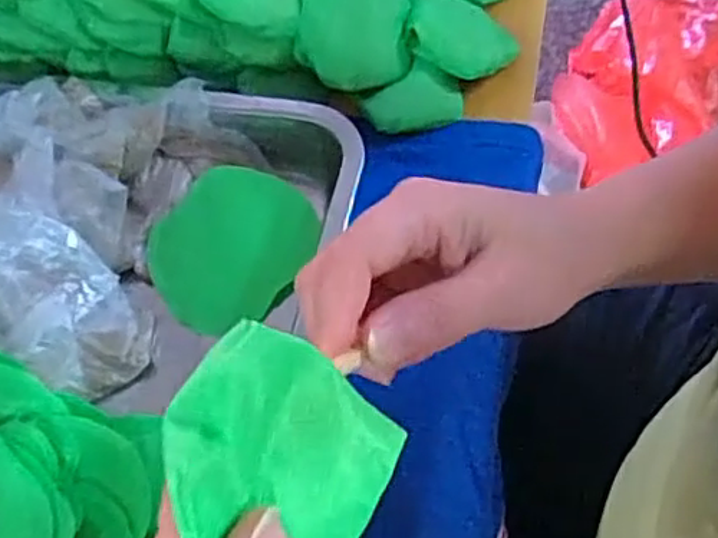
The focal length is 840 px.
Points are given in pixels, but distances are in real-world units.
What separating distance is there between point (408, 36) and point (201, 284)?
0.627ft

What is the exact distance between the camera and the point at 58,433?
1.302 feet

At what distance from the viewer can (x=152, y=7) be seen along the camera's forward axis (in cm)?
48.3

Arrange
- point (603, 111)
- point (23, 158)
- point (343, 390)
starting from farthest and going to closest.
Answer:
point (603, 111) → point (23, 158) → point (343, 390)

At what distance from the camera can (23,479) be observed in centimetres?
38.0

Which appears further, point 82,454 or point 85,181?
point 85,181

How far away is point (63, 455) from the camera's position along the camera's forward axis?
398mm

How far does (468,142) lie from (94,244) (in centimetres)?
21.7

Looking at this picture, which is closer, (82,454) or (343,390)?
(343,390)

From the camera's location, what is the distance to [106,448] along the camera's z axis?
397 millimetres

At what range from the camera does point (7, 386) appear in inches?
15.87

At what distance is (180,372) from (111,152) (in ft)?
0.40

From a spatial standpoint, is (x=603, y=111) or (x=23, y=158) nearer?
(x=23, y=158)

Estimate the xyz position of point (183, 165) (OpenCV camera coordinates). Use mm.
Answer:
(-97, -57, 481)

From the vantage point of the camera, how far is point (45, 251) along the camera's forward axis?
1.433 feet

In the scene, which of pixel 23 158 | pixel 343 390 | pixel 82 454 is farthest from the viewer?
pixel 23 158

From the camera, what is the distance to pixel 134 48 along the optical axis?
0.50 m

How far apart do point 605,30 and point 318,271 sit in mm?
905

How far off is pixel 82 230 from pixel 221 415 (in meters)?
0.30

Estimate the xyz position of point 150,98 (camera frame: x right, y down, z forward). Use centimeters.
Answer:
(-11.5, -9.4, 48.2)

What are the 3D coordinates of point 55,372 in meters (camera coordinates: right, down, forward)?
(-0.145, 0.050, 0.418)

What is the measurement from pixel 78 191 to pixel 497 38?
26.3 cm

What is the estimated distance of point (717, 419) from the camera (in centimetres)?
36.8
